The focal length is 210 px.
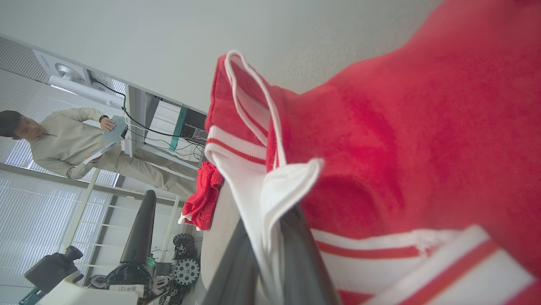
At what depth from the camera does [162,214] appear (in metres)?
2.40

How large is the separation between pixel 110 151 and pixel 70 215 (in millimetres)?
1029

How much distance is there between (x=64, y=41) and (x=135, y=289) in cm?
97.1

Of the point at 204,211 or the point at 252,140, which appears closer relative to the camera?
the point at 252,140

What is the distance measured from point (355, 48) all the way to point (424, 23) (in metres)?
0.06

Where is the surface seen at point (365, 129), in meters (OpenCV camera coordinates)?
(0.058, -0.024, 0.127)

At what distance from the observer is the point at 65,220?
208.6cm

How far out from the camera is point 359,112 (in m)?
0.13

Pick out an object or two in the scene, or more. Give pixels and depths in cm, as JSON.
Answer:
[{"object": "person", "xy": [64, 140], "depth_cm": 153.8}]

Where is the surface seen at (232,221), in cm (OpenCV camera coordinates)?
(-6.2, 8.6, 34.6)

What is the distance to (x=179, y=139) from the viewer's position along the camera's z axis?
5.108 feet

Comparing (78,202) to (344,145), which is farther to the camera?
(78,202)

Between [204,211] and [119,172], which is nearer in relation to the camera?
[204,211]

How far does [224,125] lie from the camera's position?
11.3 cm

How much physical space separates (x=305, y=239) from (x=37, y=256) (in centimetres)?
311.4

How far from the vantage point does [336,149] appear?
5.23 inches

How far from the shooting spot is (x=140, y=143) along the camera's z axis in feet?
5.08

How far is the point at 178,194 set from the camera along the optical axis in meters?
1.97
